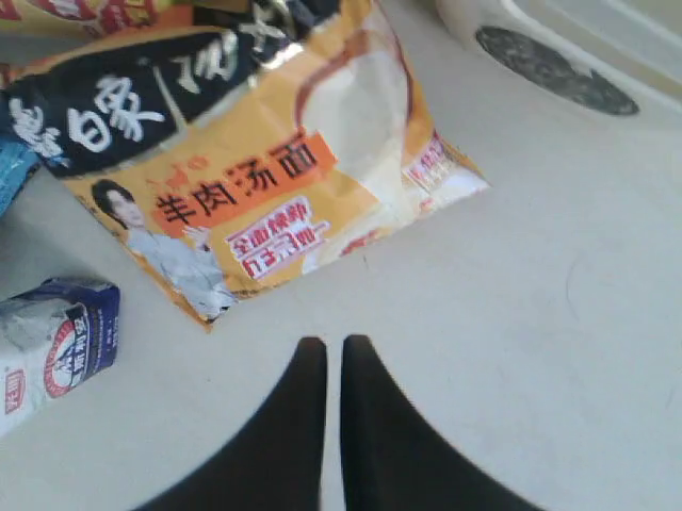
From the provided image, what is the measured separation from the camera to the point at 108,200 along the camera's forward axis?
22.3cm

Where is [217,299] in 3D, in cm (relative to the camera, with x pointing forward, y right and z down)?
(25.6, -5.9, 3.2)

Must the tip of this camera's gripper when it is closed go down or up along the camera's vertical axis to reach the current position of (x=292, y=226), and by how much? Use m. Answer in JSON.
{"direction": "up", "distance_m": 0.035}

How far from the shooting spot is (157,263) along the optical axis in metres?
0.249

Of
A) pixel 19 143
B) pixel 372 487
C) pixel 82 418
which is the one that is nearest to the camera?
pixel 372 487

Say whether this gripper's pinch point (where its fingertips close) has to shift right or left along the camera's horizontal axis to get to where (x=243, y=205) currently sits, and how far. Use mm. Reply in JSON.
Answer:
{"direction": "left", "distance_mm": 38}

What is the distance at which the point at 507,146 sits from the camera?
257 millimetres

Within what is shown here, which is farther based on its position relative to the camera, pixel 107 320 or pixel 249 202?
pixel 107 320

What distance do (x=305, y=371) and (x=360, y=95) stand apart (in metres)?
0.130

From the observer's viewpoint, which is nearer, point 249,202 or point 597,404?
point 249,202

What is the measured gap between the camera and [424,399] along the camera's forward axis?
10.82 inches

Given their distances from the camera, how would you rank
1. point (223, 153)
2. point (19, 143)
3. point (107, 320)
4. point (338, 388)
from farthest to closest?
point (107, 320), point (19, 143), point (223, 153), point (338, 388)

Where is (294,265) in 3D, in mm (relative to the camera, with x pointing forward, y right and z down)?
(234, -20, 14)

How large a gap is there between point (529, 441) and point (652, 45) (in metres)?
0.209

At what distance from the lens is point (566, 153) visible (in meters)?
0.255

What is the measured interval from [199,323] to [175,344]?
26 mm

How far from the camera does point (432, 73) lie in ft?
0.845

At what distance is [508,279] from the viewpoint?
26.4 centimetres

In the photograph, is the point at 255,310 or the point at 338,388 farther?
the point at 255,310

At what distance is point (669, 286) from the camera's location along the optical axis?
10.05 inches

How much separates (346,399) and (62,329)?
19.5 cm

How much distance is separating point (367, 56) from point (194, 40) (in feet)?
0.204

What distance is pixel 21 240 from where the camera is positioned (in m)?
0.291

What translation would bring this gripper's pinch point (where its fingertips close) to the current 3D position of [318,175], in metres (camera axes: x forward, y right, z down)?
(0.082, -0.008, -0.055)

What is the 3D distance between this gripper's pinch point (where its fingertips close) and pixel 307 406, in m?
0.036

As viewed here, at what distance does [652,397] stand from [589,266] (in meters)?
0.072

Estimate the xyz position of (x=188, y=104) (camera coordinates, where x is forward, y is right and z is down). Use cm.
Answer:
(18.6, -5.3, -4.6)
